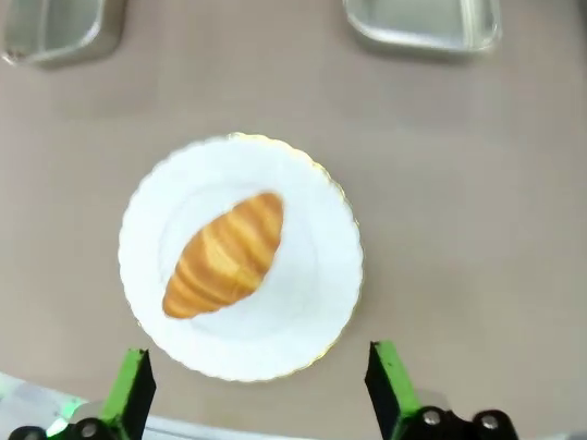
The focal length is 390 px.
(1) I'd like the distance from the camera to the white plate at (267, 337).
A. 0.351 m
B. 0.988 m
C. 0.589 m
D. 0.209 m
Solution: A
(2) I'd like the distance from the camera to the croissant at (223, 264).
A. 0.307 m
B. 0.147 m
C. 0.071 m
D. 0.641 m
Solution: A
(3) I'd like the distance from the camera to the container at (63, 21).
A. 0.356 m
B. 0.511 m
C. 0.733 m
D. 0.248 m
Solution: A
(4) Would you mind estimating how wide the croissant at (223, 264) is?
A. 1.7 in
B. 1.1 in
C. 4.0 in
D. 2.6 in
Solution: D
